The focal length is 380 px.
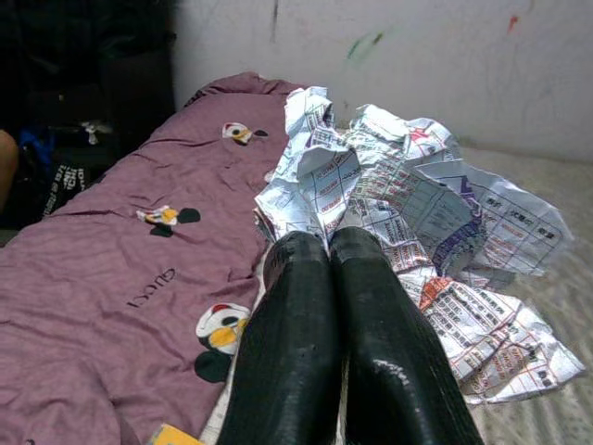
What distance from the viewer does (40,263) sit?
0.669 m

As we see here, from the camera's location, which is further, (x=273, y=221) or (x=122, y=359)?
(x=122, y=359)

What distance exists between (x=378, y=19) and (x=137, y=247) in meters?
0.985

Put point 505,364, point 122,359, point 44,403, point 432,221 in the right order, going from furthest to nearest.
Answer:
point 122,359 → point 44,403 → point 432,221 → point 505,364

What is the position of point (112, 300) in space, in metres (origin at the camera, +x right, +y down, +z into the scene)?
(-0.293, 0.129, 0.604)

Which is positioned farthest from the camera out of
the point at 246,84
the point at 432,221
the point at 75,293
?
the point at 246,84

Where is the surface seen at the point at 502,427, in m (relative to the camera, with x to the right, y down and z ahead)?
(0.268, 0.269, 0.490)

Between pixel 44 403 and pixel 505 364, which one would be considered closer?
pixel 505 364

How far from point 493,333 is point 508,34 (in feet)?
4.249

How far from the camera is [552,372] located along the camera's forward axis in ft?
0.324

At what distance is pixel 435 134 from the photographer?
0.451ft

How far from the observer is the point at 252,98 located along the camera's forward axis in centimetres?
125.9

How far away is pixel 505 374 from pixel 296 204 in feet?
0.239

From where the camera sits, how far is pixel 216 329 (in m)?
0.572

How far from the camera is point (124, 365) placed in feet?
1.662

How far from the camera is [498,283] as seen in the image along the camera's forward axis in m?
0.138

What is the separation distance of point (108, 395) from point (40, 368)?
0.111 m

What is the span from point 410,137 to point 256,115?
112.6cm

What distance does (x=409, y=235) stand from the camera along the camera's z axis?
0.434 ft

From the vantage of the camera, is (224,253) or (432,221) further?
(224,253)

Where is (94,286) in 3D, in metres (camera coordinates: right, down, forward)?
(-0.335, 0.111, 0.629)

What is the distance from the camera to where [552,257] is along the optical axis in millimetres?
132

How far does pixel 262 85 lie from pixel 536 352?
130.1cm
